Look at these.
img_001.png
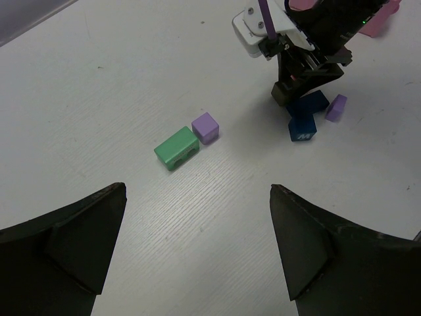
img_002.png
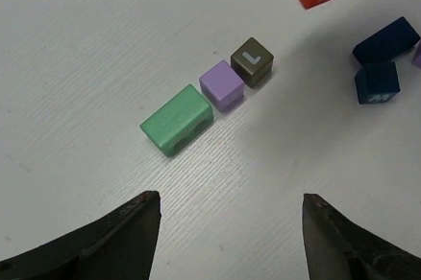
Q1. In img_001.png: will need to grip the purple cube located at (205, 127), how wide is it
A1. 3.4 cm

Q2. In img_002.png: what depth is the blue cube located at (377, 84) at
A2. 33.9 cm

